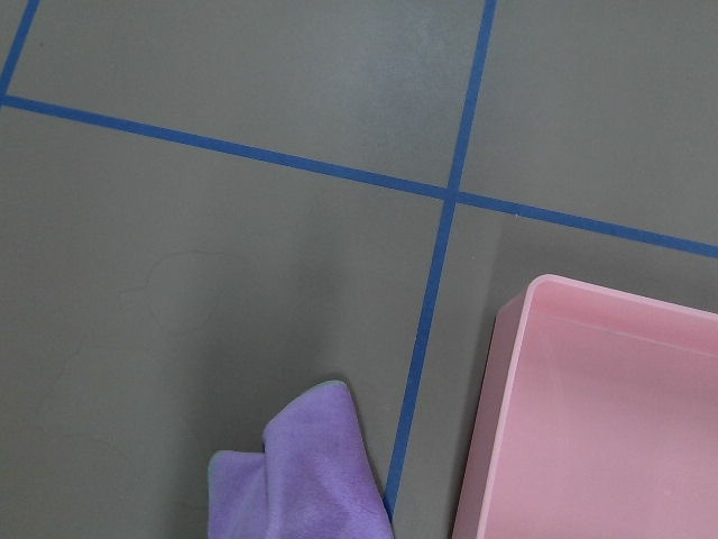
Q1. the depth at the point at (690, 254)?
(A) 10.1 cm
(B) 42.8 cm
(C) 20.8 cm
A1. (B)

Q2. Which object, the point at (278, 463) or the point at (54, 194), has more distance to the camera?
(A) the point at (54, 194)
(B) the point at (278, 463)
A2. (A)

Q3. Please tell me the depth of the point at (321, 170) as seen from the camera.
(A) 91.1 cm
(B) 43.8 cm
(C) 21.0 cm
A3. (B)

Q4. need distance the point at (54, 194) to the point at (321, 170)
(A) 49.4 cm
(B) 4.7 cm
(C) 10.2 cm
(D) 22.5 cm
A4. (D)

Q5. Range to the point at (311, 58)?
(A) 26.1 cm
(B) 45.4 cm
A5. (B)

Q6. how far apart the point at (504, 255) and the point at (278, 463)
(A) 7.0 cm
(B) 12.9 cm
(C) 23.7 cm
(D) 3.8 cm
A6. (C)

